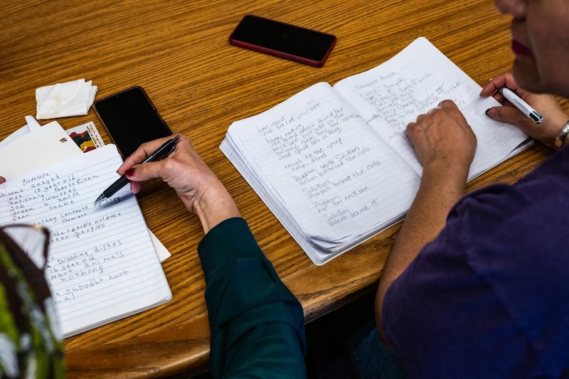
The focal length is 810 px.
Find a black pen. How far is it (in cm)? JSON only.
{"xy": [150, 158], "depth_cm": 105.2}
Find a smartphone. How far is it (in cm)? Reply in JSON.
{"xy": [283, 40], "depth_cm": 122.7}
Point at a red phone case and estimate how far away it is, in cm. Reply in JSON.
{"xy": [282, 52], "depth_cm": 120.9}
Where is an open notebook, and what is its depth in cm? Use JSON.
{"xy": [358, 148], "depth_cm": 108.9}
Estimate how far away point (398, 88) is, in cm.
116.9
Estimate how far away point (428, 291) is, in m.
0.871
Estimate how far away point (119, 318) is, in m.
0.954
